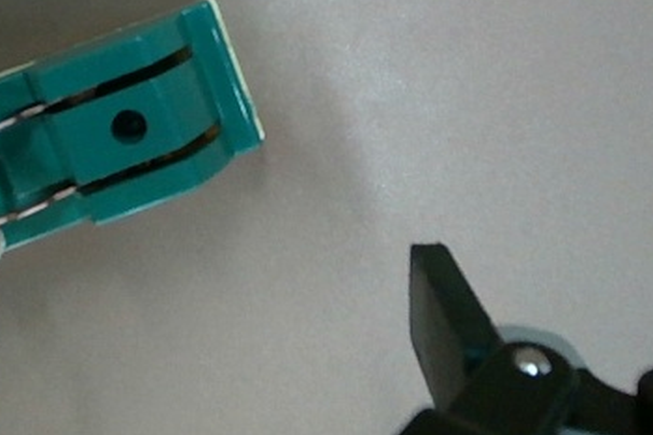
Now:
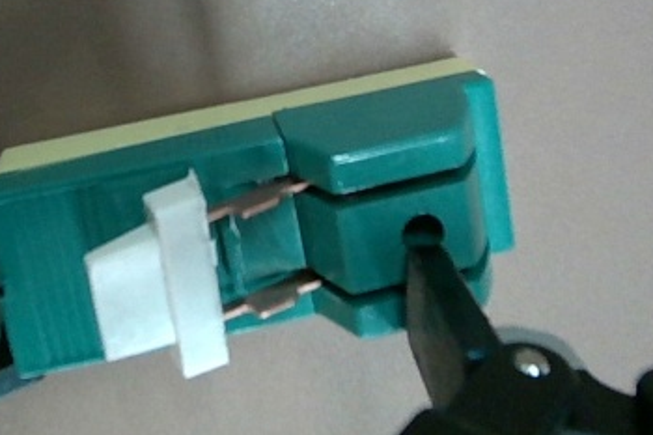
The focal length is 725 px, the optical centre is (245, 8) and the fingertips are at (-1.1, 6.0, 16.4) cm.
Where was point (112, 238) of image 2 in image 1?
out of view
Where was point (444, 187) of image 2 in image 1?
[142, 84]
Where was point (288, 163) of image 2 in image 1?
[31, 91]
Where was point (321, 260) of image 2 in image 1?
[65, 166]
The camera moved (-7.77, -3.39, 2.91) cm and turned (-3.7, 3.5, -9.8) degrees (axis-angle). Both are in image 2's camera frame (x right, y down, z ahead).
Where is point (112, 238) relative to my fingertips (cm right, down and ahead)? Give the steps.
Match in image 1: out of view, so can't triangulate
Depth ≈ 15.6 cm
Right of the camera = (x - centre x) * depth / focal length = (112 - 245) * 15.6 / 725 = -2.9 cm
Down from the camera = (y - centre y) * depth / focal length = (238 - 8) * 15.6 / 725 = 4.9 cm
Offset = (right, down, depth) - fingertips = (-2.9, 4.9, 15.6) - (-1.1, 6.0, 16.4) = (-1.8, -1.1, -0.8) cm
If I closed now, would that point be between the fingertips? maybe
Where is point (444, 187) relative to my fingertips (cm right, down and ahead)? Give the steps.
Match in image 1: (142, 84)
Lens distortion: small
Without the rotation = (142, 84) rotated by (3.7, -3.5, 9.8) degrees = (89, 15)
Parallax in x = 89 - 444 = -355 px
Pixels from centre = 89 - 245 = -156 px
Depth = (focal length * move right - pixels from centre * move ahead) / parallax = (725 * (-7.77) - (-156) * 2.91) / (-355) = (-5633.25 - (-453.96)) / (-355) = -5179.29 / (-355) = 14.6 cm
Right of the camera = (x - centre x) * depth / focal length = (444 - 245) * 14.6 / 725 = 4.0 cm
Down from the camera = (y - centre y) * depth / focal length = (187 - 8) * 14.6 / 725 = 3.6 cm
Offset = (right, down, depth) - fingertips = (4.0, 3.6, 14.6) - (-1.1, 6.0, 16.4) = (5.1, -2.4, -1.8) cm
If I closed now, would that point be between the fingertips? no
